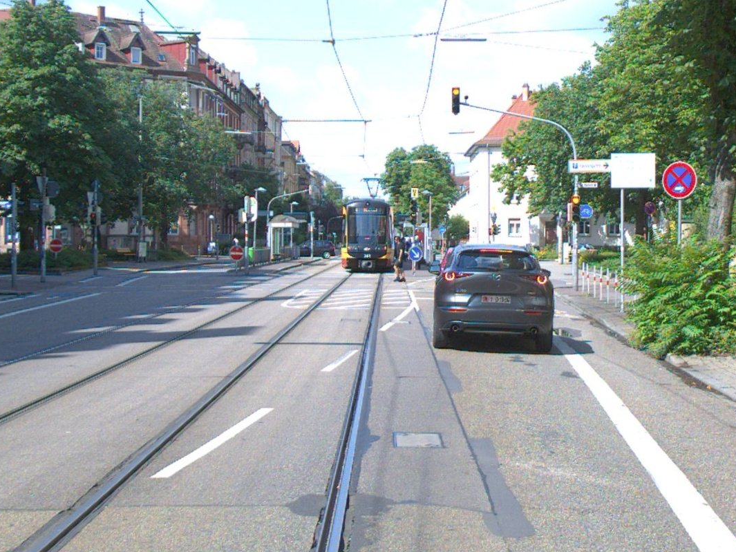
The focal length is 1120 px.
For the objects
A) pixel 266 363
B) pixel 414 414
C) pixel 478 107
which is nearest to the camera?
pixel 414 414

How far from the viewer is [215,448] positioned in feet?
27.9

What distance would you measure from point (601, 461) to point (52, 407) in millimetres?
5344

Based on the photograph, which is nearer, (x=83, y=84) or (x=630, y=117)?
(x=630, y=117)

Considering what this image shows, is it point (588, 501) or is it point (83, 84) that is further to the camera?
point (83, 84)

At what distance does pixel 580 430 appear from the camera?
9.39 m

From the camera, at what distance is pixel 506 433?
29.9 ft

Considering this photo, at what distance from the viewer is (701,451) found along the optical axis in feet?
28.4

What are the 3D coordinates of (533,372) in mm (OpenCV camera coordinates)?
(2043, 1134, 13642)

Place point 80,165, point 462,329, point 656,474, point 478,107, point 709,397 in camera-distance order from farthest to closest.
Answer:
point 80,165
point 478,107
point 462,329
point 709,397
point 656,474

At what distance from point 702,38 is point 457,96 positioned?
821 inches

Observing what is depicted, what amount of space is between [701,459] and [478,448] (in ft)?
5.51

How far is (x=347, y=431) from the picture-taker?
30.5 ft

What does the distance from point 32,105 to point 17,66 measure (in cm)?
350

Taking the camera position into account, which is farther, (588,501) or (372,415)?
(372,415)

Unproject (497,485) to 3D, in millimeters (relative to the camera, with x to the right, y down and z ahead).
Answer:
(834, 1281, 7152)

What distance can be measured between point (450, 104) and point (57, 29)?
96.8ft

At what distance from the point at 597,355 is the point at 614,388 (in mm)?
3918

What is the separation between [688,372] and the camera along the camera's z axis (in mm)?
14762

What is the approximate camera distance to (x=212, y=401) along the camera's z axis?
1132cm

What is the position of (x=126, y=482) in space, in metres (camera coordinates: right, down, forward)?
(-1.56, 1.28, 7.42)

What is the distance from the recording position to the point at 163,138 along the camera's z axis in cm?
7526

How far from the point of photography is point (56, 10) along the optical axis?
199ft
